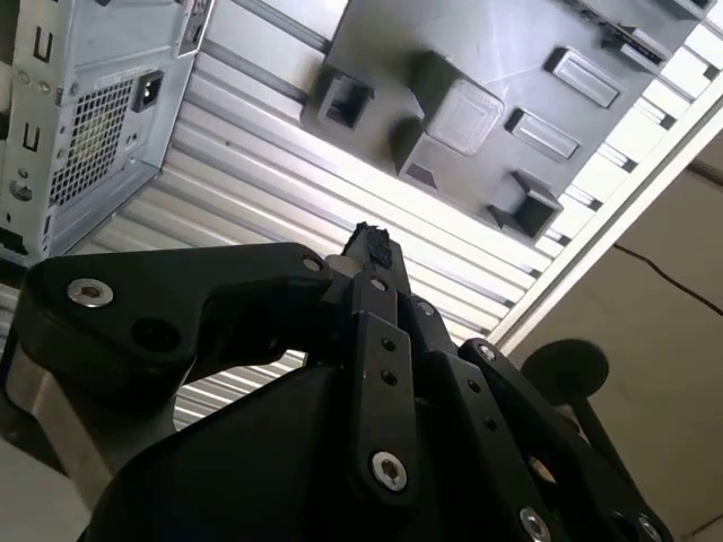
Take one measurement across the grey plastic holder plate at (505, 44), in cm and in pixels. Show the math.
Physical size ~ 21.5 cm
Edges: (342, 22), (598, 147)
Apparent size = sqrt((598 - 342)**2 + (147 - 22)**2) = 285 px
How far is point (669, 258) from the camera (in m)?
1.36
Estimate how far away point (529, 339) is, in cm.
152.2
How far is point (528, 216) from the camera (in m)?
0.36
